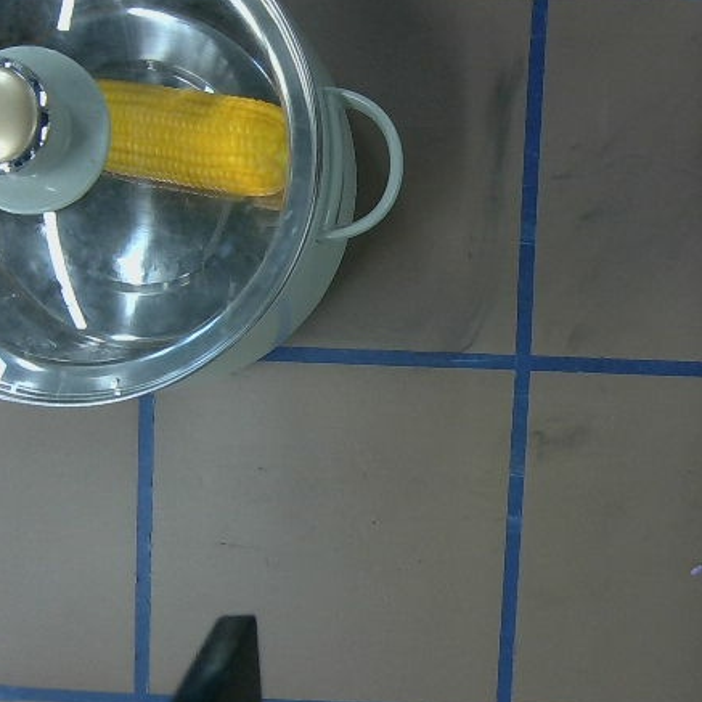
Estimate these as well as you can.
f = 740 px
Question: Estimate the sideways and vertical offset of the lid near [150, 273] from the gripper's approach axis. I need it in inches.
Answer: Shift 6.8 inches left and 3.1 inches up.

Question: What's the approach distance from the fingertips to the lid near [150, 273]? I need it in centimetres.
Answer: Close to 27.9 centimetres.

